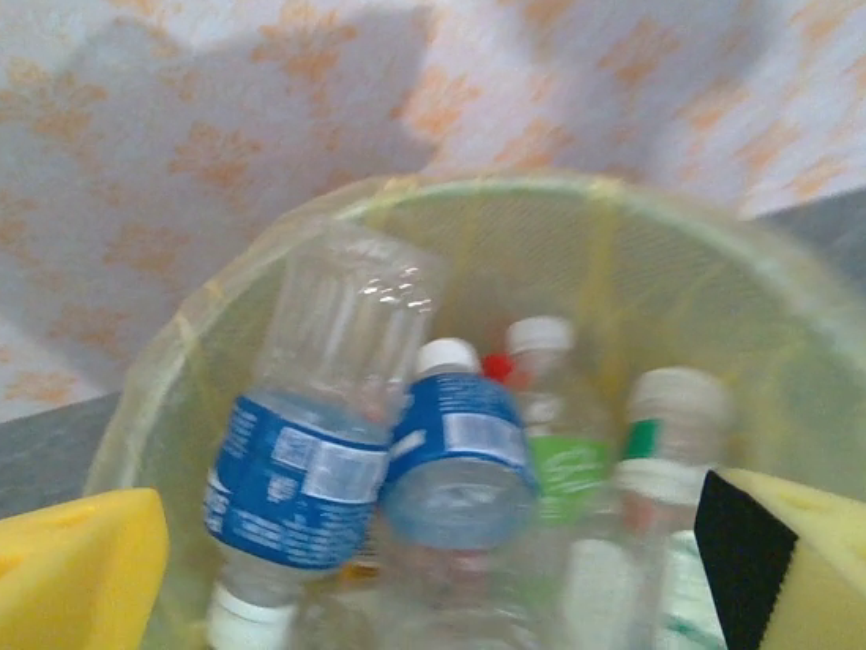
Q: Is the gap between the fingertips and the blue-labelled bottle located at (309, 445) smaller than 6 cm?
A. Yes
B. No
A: B. No
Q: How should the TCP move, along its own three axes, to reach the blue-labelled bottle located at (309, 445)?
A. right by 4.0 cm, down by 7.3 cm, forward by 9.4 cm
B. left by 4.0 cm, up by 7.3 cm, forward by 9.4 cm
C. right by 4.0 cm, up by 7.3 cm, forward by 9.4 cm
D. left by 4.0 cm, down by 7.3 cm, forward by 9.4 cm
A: D. left by 4.0 cm, down by 7.3 cm, forward by 9.4 cm
